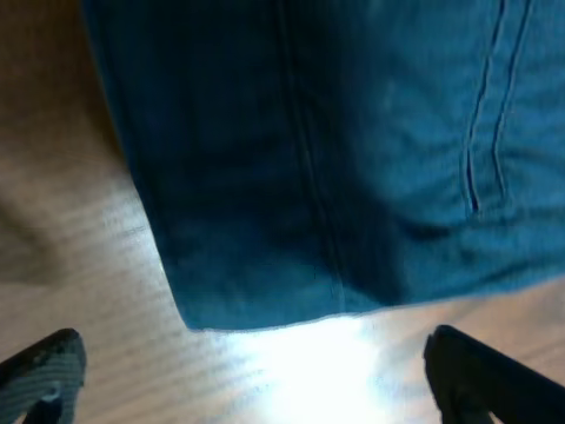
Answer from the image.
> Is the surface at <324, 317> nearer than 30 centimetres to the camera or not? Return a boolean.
true
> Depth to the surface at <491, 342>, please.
about 19.2 centimetres
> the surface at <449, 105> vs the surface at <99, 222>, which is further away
the surface at <449, 105>
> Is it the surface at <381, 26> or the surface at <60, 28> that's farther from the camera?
the surface at <381, 26>
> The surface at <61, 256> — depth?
about 10.0 centimetres
